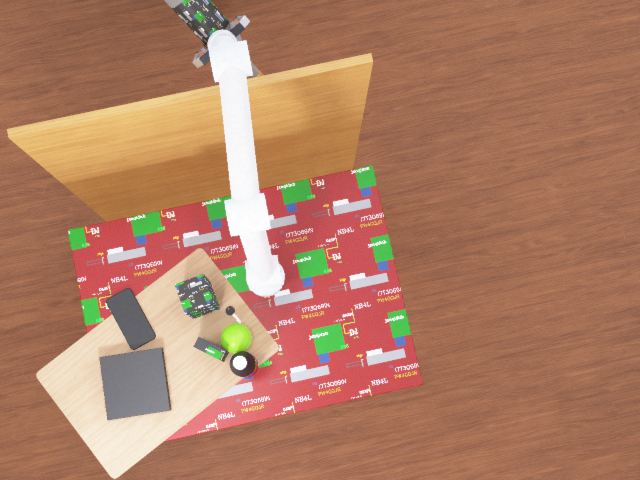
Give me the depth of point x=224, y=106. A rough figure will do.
About 2.1 m.

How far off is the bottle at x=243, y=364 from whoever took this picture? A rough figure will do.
About 2.4 m.

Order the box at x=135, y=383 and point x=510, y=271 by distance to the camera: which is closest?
The box at x=135, y=383.

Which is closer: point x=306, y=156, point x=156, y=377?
Point x=156, y=377.

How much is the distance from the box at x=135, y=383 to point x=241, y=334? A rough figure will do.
About 0.3 m.

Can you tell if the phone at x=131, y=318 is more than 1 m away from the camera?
Yes.

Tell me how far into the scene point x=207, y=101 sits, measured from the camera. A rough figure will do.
About 2.3 m.

